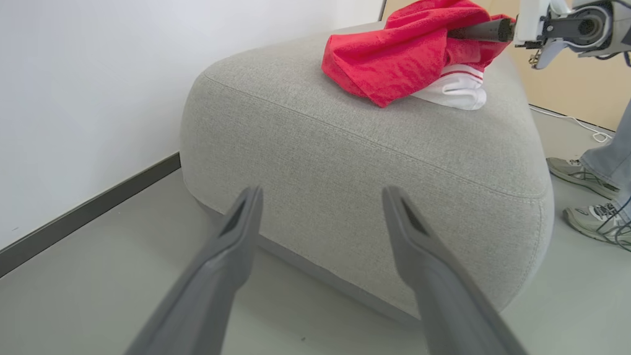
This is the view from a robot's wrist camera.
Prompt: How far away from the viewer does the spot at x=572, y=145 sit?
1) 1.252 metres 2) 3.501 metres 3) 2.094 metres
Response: 1)

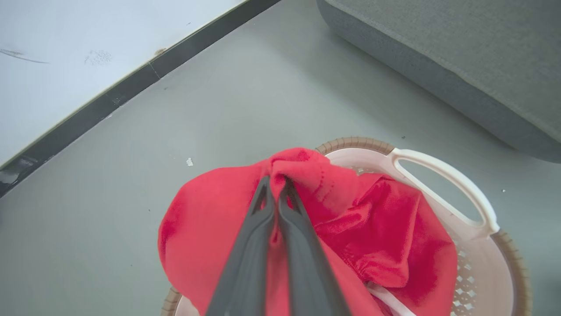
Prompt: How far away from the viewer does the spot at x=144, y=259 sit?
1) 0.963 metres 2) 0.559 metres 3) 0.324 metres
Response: 3)

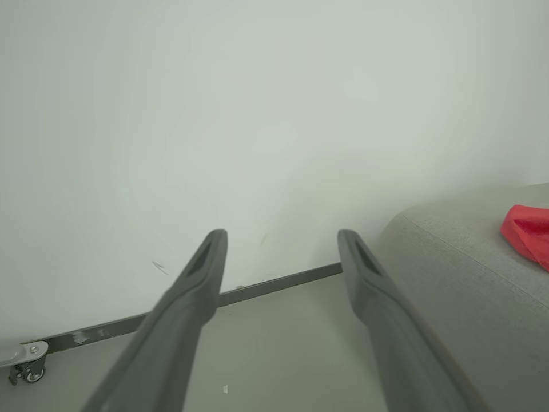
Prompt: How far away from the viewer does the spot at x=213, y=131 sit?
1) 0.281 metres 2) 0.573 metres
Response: 2)

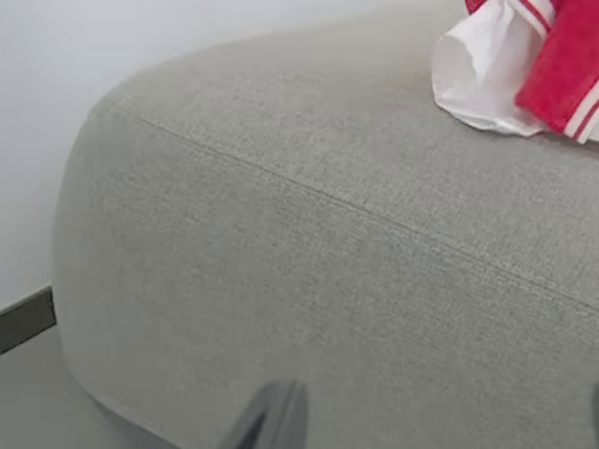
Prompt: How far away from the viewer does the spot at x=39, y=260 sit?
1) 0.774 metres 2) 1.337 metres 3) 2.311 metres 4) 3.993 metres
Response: 1)

